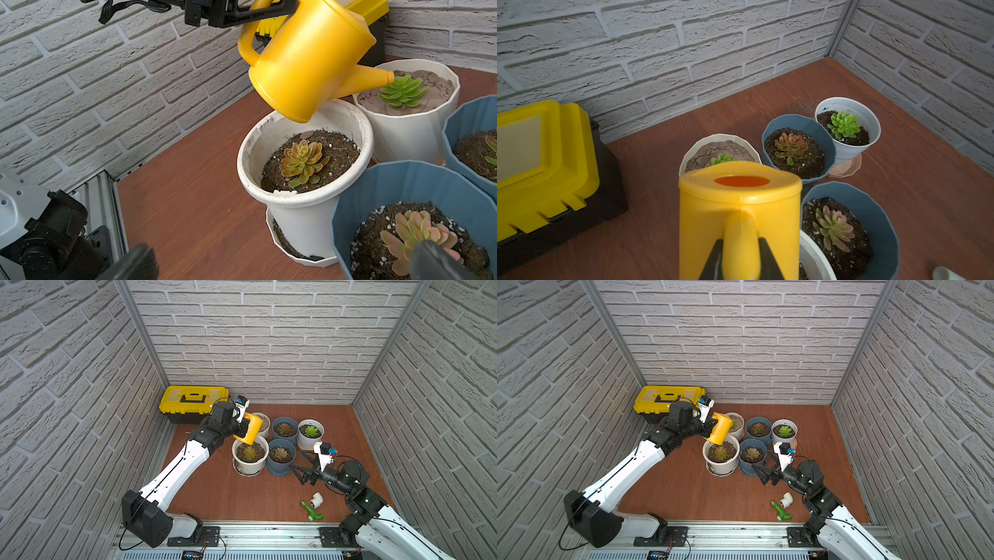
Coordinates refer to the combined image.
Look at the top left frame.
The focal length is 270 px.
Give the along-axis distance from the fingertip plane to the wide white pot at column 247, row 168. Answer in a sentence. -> To be level with the wide white pot at column 247, row 168, the gripper must still advance 8.0 in.
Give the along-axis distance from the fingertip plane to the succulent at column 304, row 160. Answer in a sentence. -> To be level with the succulent at column 304, row 160, the gripper must still advance 8.4 in.
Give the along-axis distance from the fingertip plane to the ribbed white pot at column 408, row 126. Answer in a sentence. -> To be level with the ribbed white pot at column 408, row 126, the gripper must still advance 9.1 in.
